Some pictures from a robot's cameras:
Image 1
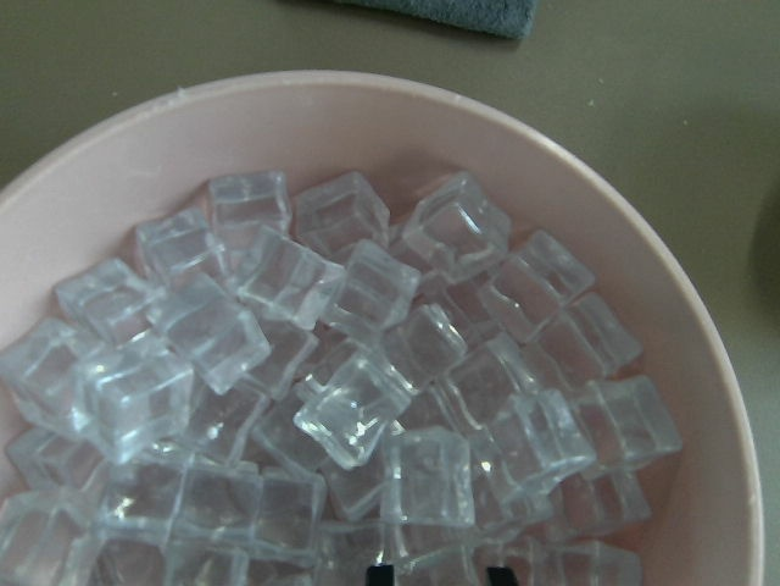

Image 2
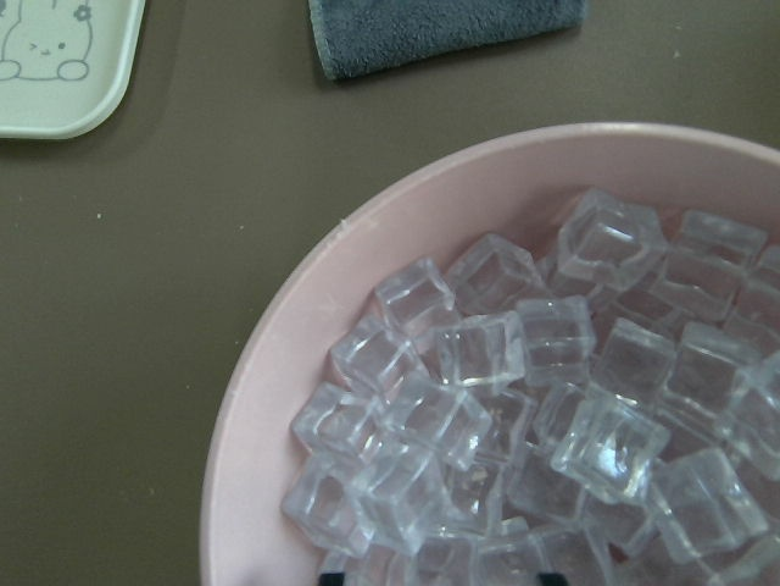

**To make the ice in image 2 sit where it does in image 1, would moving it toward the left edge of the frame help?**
Yes

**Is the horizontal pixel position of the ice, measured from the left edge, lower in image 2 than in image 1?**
No

